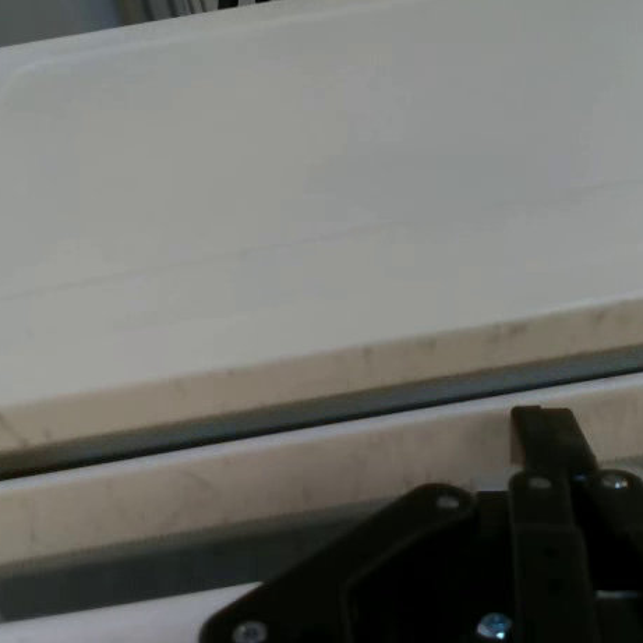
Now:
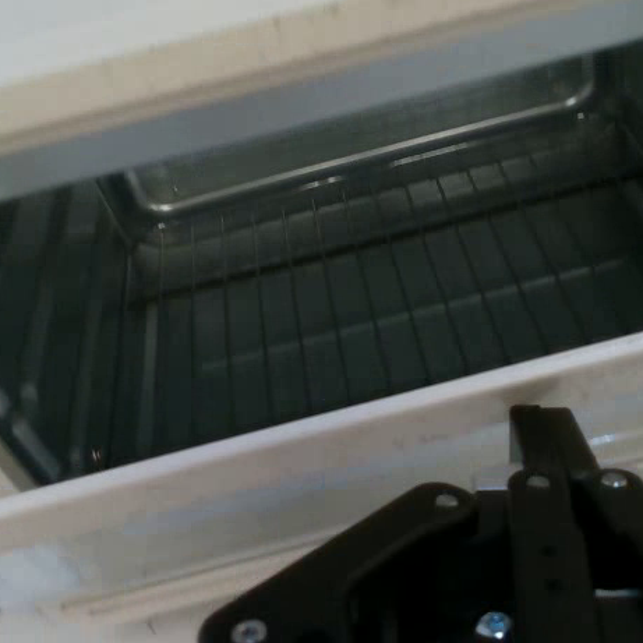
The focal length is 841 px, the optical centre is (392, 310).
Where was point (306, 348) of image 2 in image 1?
hidden
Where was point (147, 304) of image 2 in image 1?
hidden
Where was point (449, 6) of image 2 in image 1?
[554, 349]
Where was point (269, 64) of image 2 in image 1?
[356, 392]
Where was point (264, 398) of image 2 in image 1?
hidden
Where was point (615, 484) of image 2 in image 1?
on the gripper
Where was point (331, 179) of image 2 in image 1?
hidden
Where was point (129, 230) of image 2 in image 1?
hidden
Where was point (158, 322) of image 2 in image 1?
hidden
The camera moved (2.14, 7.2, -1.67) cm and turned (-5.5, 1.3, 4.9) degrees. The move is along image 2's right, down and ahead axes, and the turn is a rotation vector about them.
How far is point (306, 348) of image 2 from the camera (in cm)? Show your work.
In image 1: hidden, so can't triangulate
Depth ~ 50.6 cm
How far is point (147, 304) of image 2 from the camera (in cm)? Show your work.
In image 1: hidden, so can't triangulate
Depth ~ 55.1 cm
